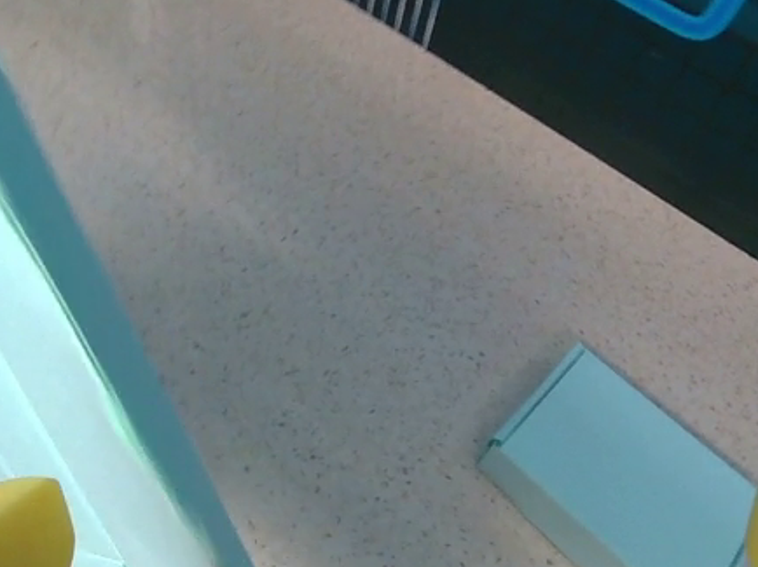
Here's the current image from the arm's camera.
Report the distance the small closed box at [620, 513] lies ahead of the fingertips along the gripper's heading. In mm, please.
222 millimetres.
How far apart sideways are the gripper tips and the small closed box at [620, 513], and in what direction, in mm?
128 millimetres to the right.
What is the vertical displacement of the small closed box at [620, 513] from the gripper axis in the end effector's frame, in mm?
236 millimetres down.
